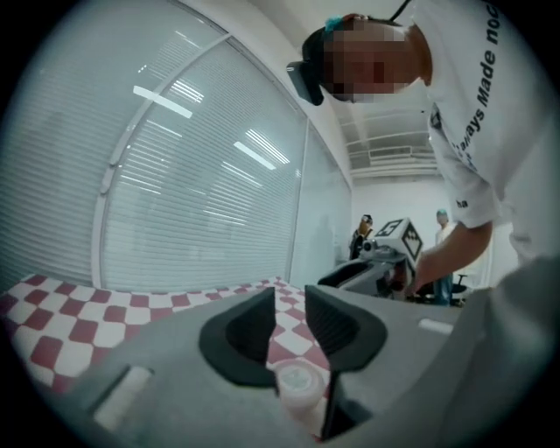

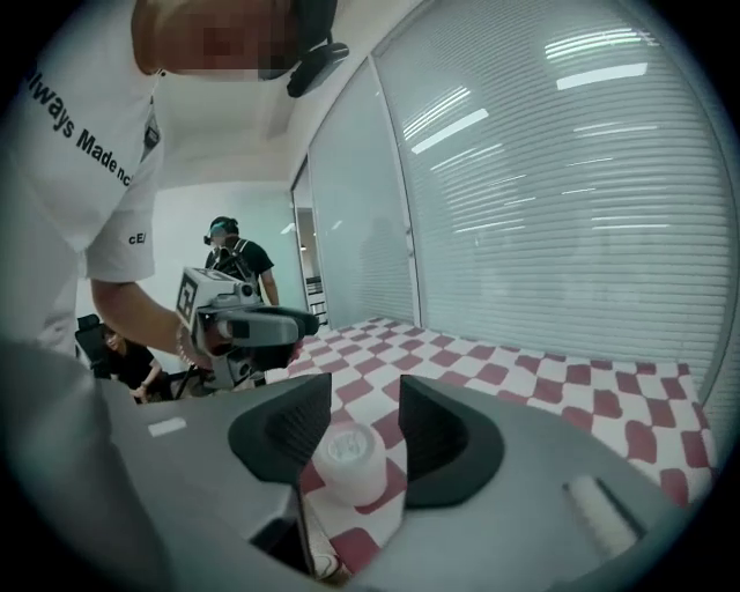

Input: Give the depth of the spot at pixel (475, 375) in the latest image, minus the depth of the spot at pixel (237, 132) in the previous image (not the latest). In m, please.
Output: -0.30 m
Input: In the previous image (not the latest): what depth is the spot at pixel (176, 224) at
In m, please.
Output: About 0.45 m
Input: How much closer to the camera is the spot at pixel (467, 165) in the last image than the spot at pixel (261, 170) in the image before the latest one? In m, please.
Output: 0.34 m
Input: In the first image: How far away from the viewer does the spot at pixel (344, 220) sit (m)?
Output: About 2.46 m
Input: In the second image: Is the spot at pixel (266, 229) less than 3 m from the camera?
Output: Yes
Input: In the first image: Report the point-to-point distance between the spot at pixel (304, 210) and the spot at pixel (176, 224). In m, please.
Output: About 1.03 m
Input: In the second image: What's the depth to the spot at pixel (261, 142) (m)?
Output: About 2.21 m
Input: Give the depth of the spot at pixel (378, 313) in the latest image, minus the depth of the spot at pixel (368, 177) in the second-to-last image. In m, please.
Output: -2.08 m
